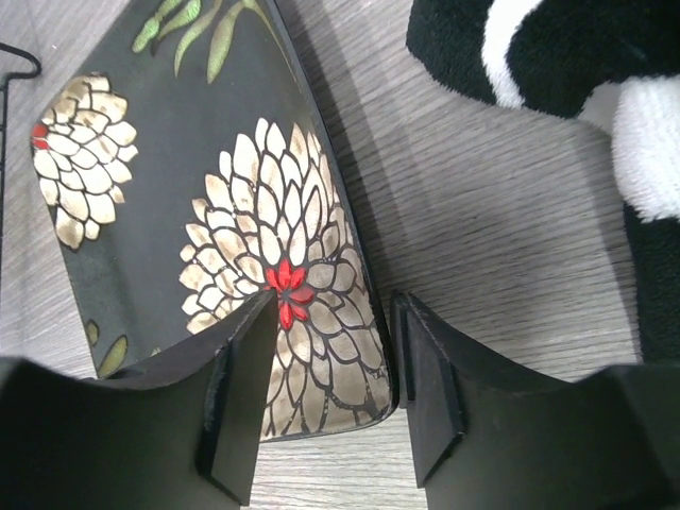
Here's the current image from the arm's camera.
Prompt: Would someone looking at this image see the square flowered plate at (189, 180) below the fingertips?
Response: No.

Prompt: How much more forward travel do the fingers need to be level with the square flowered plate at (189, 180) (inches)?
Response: Looks like 2.8 in.

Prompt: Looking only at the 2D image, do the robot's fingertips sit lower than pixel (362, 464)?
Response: No.

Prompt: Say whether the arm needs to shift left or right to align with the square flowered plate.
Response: The square flowered plate? left.

